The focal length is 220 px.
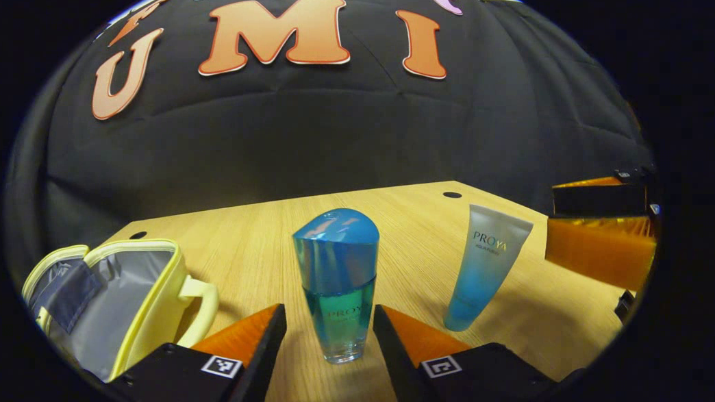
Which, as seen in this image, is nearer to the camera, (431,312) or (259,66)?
(431,312)

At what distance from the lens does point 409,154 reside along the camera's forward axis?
2.127 feet

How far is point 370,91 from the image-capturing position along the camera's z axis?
51.5cm

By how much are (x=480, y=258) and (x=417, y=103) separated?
57.8 cm

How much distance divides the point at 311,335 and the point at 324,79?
1.942 ft

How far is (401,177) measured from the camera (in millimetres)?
675

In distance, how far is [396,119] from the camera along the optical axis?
0.58m

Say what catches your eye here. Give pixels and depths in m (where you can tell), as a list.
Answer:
- blue-capped bottle (336, 285): 0.097 m
- tube (483, 264): 0.151 m
- suitcase (118, 299)
- table (277, 237): 0.367 m

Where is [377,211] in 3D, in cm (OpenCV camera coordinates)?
(4.5, 2.6, 48.6)

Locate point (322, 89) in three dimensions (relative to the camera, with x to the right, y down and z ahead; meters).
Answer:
(-0.080, -0.328, 0.492)

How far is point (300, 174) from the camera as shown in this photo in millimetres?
571

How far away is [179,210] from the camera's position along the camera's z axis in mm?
483

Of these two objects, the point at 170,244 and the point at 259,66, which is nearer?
the point at 170,244

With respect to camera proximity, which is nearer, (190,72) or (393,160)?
(190,72)

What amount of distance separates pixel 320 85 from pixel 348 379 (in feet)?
2.05

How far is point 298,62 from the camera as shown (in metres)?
0.43

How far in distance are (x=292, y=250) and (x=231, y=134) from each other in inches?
14.71

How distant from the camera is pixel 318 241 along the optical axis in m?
0.09
